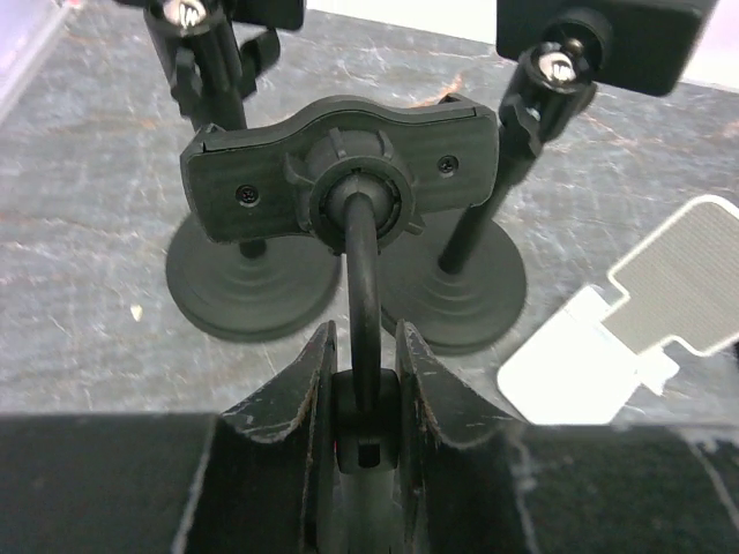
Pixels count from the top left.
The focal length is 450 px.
Input: For the log: distance between pixel [532, 64] and pixel [281, 178]?
[1] 10.8 cm [2] 6.8 cm
Output: 1
Input: Which is more close to camera, pixel [528, 227] or pixel [721, 291]?
[1] pixel [721, 291] [2] pixel [528, 227]
Output: 1
Input: please estimate depth for pixel [380, 221]
[1] 17.4 cm [2] 10.3 cm
Output: 2
Input: How far away does pixel [275, 457] sit from the point where this was shot?
[1] 12.0 cm [2] 25.6 cm [3] 5.7 cm [4] 54.3 cm
Output: 3
Input: Tell me the distance between pixel [721, 291] and pixel [528, 227].
[1] 14.1 cm [2] 7.2 cm
Output: 1
Input: How far is it from pixel [380, 221] over to pixel [425, 317]?
[1] 18.5 cm [2] 40.3 cm
Output: 1
Input: depth of pixel [532, 64]
[1] 15.9 cm [2] 29.7 cm
Output: 1
